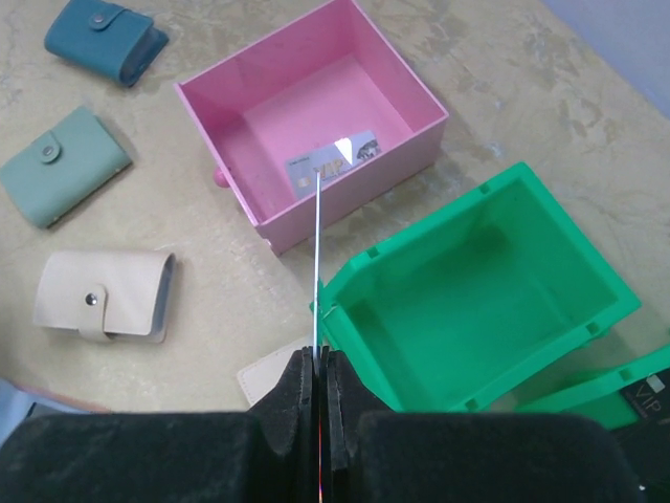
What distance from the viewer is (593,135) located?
40.7 centimetres

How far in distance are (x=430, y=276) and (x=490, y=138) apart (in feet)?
0.465

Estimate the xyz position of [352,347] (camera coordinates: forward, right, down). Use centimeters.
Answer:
(32.4, 1.2, 6.8)

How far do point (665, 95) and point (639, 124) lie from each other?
0.031 m

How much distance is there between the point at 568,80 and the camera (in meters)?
0.426

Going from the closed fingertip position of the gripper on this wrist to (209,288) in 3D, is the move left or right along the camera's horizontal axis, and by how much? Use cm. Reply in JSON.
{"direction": "left", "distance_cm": 10.4}

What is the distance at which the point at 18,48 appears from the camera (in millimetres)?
497

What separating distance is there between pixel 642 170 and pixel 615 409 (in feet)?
0.668

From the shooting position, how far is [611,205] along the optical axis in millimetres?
385

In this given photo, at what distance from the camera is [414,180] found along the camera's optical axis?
0.407 meters

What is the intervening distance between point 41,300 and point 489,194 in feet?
1.193

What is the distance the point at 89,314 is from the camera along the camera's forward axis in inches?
14.24

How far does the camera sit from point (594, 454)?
32mm

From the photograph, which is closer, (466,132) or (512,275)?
(512,275)

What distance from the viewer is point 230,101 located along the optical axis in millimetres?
417

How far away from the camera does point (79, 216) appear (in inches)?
16.74

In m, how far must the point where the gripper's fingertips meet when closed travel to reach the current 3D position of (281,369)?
0.199

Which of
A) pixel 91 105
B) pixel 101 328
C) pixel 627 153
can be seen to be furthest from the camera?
pixel 91 105

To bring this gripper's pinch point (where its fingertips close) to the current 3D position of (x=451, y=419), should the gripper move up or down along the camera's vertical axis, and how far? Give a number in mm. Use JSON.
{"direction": "up", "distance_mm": 25}

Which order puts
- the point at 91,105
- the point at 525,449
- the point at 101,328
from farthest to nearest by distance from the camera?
the point at 91,105
the point at 101,328
the point at 525,449

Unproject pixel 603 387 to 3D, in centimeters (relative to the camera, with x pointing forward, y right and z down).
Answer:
(27.3, 16.1, 8.2)

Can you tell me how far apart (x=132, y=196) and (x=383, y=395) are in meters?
0.295

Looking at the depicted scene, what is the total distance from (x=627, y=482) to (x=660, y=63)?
477 mm

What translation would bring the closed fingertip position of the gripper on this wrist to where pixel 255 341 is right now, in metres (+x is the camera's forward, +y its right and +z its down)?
(0.229, -0.061, 0.037)

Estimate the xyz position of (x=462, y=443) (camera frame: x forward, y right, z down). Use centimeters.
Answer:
(3.3, 0.9, 1.4)

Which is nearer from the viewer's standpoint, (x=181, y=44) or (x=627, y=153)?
(x=627, y=153)

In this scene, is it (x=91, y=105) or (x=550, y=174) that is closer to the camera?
(x=550, y=174)
